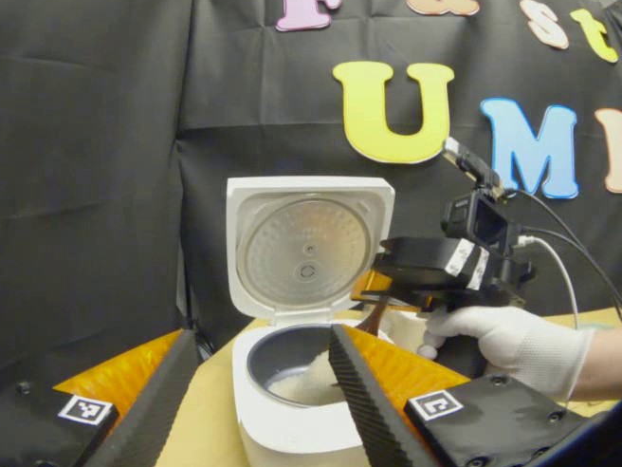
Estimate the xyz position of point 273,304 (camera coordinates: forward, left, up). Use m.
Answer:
(0.513, 0.061, -0.141)

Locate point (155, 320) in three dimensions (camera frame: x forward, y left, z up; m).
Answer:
(0.846, 0.479, -0.334)

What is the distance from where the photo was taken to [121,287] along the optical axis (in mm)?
728

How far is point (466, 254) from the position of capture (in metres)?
0.172

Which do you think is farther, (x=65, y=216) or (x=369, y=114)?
(x=369, y=114)

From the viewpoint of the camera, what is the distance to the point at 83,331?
0.612 meters

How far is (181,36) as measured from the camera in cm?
79.6

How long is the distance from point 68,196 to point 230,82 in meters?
0.659

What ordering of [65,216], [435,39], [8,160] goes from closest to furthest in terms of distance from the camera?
[8,160], [65,216], [435,39]

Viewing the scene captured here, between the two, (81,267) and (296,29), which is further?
(296,29)

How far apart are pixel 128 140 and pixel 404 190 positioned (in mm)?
811

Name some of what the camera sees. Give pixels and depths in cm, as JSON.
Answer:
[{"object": "rice cooker", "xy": [296, 411], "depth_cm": 33.2}]

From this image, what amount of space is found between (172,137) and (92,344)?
30.46 inches

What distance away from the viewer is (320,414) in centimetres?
32.3

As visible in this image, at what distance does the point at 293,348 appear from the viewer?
48.6 cm

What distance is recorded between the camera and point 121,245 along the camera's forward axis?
723mm

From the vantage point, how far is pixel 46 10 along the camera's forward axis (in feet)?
1.068

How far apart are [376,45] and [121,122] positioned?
82.9 centimetres
